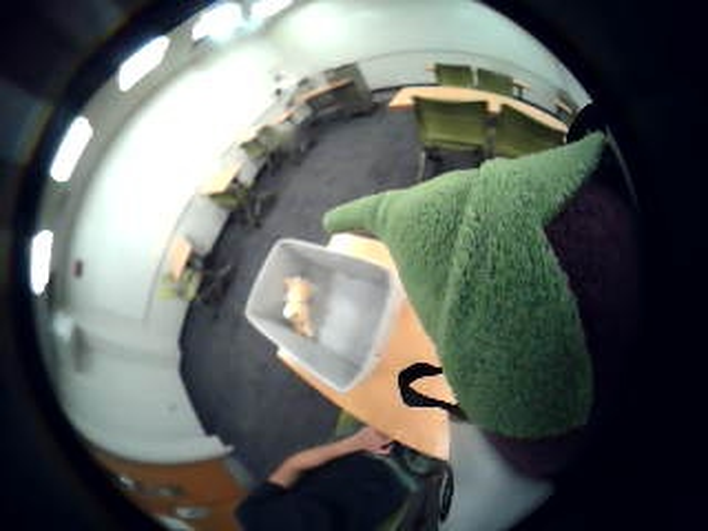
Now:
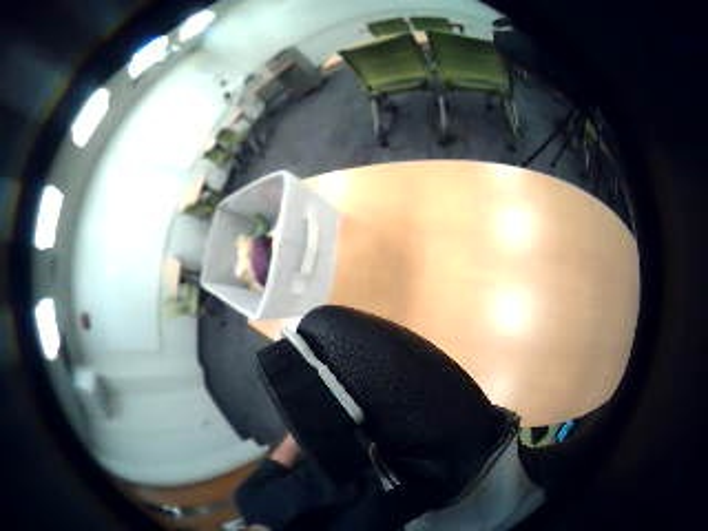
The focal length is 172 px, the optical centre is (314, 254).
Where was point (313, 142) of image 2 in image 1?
[351, 169]
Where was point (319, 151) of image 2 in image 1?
[356, 180]
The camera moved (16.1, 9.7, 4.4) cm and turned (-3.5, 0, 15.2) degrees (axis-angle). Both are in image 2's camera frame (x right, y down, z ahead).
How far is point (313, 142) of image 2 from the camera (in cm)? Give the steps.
Same point in image 1: (351, 169)
Lens distortion: too large to triangulate
Estimated depth ~ 179.1 cm
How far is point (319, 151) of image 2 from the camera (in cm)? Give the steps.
Same point in image 1: (356, 180)
Lens distortion: too large to triangulate
Estimated depth ~ 168.6 cm
